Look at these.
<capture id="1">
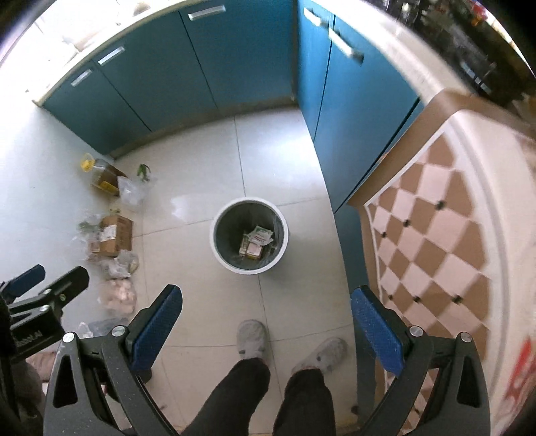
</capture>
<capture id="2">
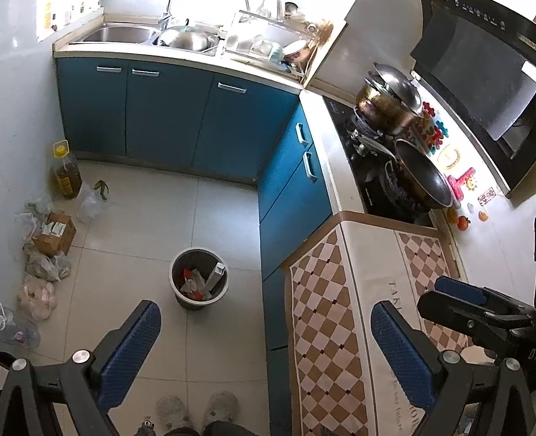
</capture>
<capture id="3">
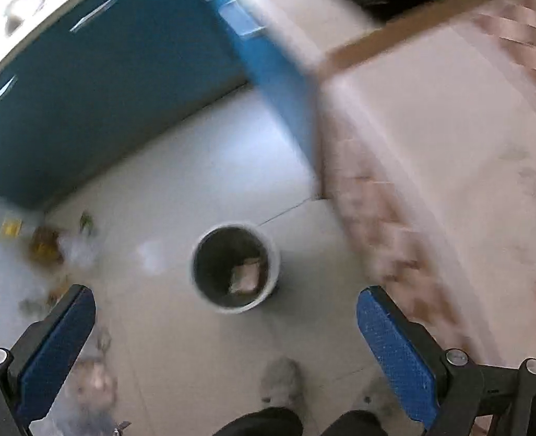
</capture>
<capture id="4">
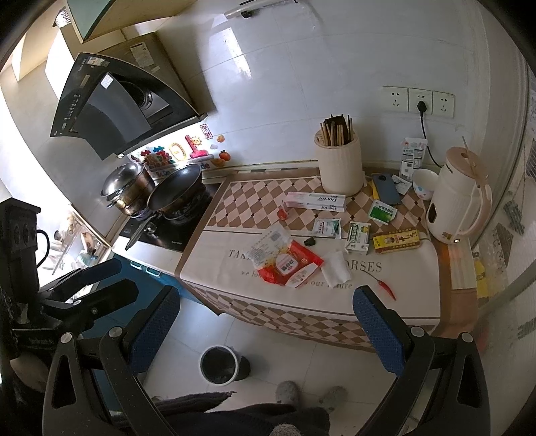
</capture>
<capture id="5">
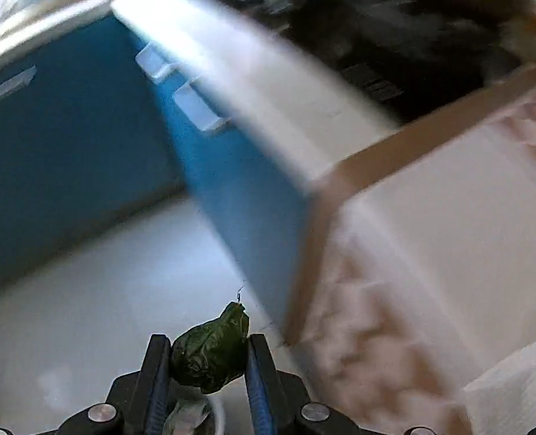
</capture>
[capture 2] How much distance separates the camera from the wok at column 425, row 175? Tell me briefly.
The depth is 82.6 cm.

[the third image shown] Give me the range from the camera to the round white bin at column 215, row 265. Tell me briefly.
Somewhere near 95.7 cm.

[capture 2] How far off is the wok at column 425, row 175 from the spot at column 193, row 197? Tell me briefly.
Somewhere around 122.5 cm.

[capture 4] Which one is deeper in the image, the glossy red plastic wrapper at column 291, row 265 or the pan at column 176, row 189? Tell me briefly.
The pan sits farther back.

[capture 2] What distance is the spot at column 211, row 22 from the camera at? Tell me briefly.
113.5 cm, roughly.

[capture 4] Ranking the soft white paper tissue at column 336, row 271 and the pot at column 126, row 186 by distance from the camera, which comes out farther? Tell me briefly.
The pot is more distant.

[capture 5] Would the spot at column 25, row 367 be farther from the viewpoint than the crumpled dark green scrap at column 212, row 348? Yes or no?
Yes.

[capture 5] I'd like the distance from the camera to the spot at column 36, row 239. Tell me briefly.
100.3 cm, roughly.

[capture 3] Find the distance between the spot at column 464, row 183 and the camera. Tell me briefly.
Approximately 27.2 cm.

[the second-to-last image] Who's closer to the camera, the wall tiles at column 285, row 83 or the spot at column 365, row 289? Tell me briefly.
The spot at column 365, row 289.

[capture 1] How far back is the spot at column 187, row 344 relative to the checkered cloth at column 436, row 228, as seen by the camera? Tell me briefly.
About 60.2 cm.

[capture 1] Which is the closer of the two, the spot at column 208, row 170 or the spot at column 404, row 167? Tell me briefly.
It looks like the spot at column 404, row 167 is nearer.

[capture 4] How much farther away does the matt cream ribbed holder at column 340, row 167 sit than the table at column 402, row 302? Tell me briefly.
Estimated 19.0 cm.

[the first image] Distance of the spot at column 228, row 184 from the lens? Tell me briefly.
Looks like 95.5 cm.

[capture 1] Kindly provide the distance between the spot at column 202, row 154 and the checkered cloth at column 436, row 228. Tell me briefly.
I'd say 105.7 cm.

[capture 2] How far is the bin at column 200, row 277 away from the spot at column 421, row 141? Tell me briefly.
About 124.8 cm apart.

